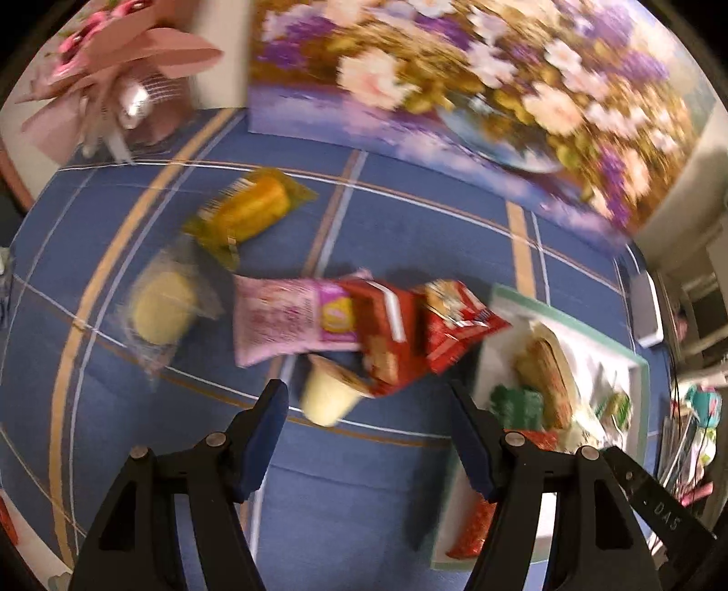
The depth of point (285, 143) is 0.293 metres.
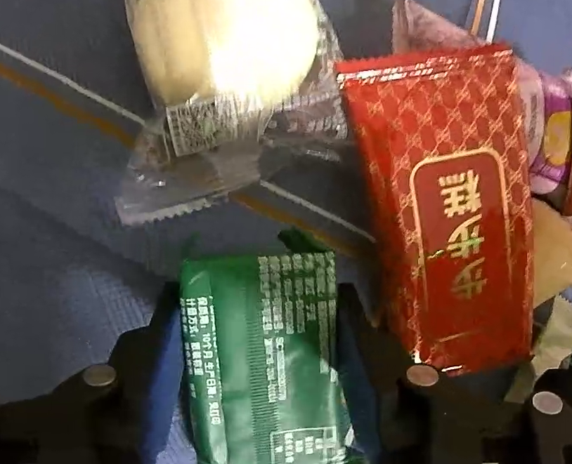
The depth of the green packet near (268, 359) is 0.107 metres.
